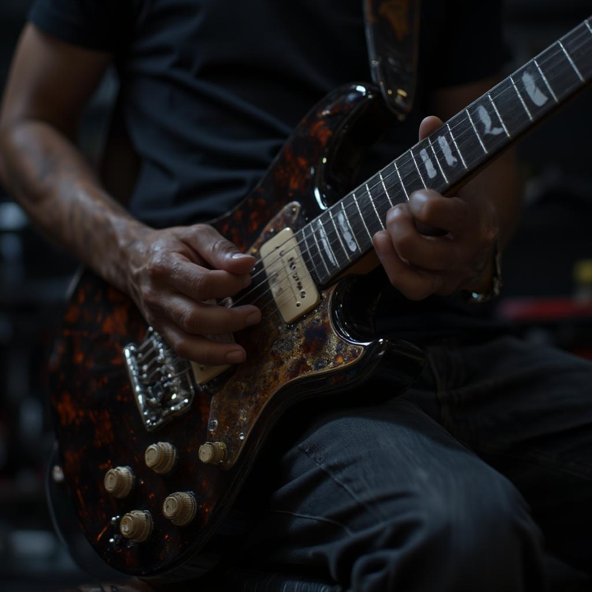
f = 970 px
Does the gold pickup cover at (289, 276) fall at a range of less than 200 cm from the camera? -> yes
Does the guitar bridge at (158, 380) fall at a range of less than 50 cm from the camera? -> no
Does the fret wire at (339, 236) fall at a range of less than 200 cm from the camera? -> yes
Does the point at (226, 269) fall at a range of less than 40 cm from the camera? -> no
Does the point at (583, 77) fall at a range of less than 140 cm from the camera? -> yes
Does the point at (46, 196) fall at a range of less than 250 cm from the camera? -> yes
